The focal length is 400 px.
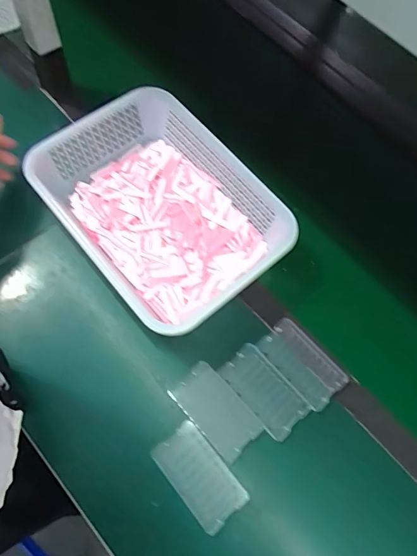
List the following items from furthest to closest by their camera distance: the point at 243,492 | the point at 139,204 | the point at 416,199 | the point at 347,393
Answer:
the point at 416,199, the point at 139,204, the point at 347,393, the point at 243,492

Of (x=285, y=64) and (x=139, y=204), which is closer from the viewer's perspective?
(x=139, y=204)

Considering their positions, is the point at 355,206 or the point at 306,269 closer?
the point at 306,269

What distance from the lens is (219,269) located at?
1.960 feet

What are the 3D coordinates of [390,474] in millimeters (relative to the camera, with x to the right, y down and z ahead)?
(242, 261, 537)

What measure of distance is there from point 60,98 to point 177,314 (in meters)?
0.415

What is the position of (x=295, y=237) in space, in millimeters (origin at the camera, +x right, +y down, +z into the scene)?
(121, -57, 563)

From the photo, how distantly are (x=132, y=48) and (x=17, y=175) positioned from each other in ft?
1.119

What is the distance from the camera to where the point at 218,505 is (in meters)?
0.488

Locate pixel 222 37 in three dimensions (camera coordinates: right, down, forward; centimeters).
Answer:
(2.5, -44.8, 75.0)

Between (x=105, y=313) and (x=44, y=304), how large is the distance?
0.088m

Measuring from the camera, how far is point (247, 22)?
2.568ft

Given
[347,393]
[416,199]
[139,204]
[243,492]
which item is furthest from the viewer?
[416,199]

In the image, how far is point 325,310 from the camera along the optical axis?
0.631 metres

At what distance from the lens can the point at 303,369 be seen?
0.557 metres

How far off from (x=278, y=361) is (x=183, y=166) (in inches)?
13.29

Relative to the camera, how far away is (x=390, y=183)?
0.692 meters

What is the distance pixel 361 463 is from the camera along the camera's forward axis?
1.780ft

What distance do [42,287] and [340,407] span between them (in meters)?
0.449

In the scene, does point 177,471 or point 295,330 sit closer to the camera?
point 177,471

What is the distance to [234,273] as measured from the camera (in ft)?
1.946

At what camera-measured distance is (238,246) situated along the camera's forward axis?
0.611 metres

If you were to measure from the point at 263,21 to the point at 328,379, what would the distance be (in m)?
0.666
